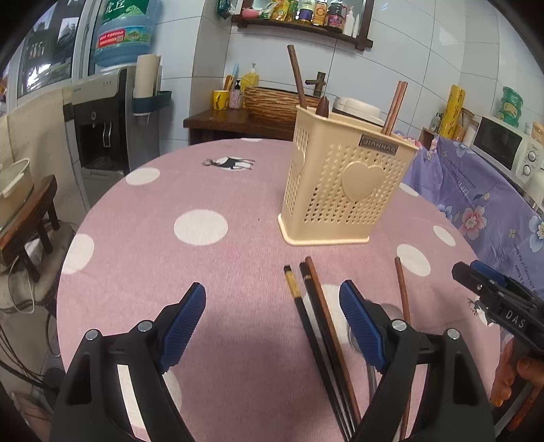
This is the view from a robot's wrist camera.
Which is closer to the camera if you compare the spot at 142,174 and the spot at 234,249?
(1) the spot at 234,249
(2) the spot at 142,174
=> 1
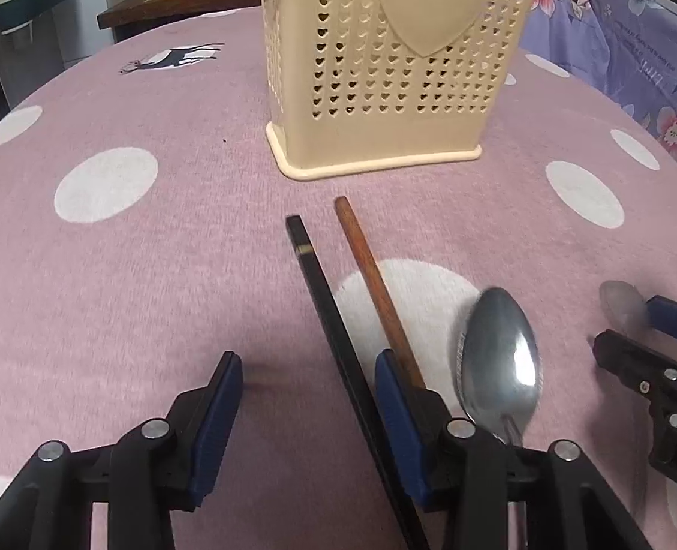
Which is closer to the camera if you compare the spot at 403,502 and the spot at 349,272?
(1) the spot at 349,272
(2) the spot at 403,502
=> 2
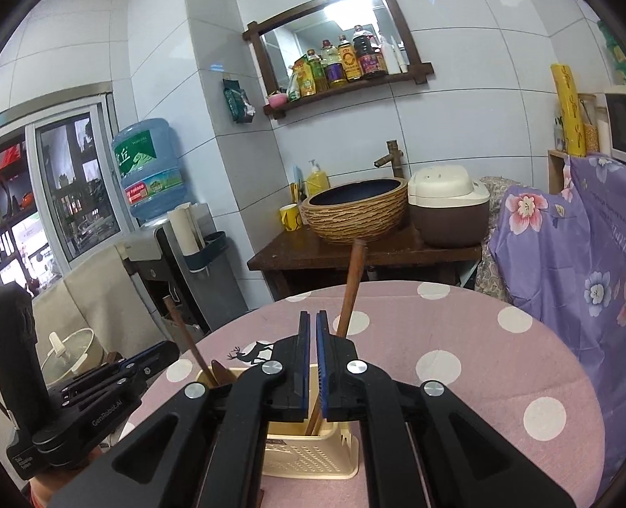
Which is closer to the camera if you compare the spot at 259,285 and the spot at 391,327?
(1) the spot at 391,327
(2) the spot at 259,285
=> 1
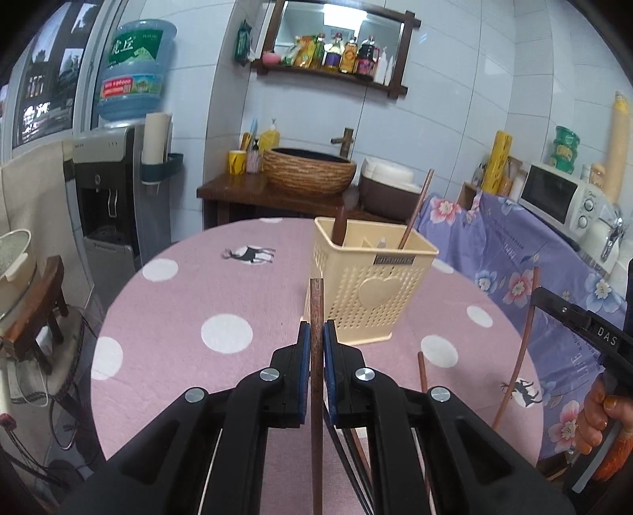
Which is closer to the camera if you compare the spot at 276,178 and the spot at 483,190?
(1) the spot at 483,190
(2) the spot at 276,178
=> 2
